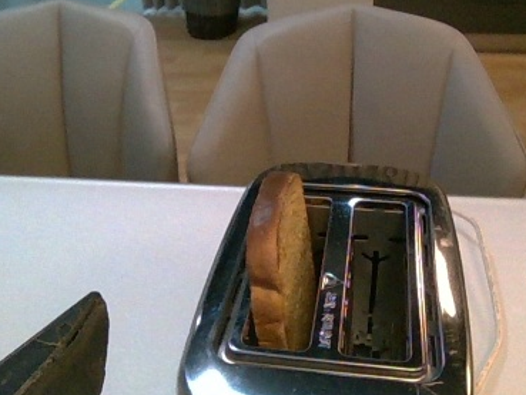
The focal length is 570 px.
the bread near <280, 247> approach-axis distance ahead of gripper ... 19cm
the bread near <280, 247> left or right of hand ... Left
